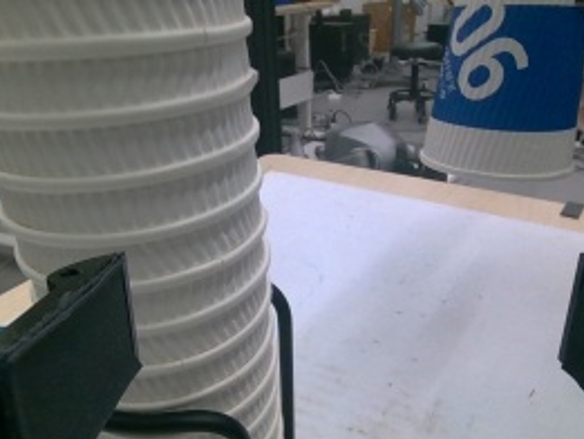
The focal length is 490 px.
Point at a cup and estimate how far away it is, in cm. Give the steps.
Pixel: (504, 117)
Endpoints: (439, 79), (579, 96)
Size in pixels = √((579 - 439)² + (96 - 79)²) = 141 px
Physical size ≈ 6.4 cm
Distance from the camera = focal length × physical size / size in pixels = 490 × 6.4 / 141 = 22.2 cm
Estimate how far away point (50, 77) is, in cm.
10.1
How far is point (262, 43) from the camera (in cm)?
133.9
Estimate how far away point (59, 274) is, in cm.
8.9
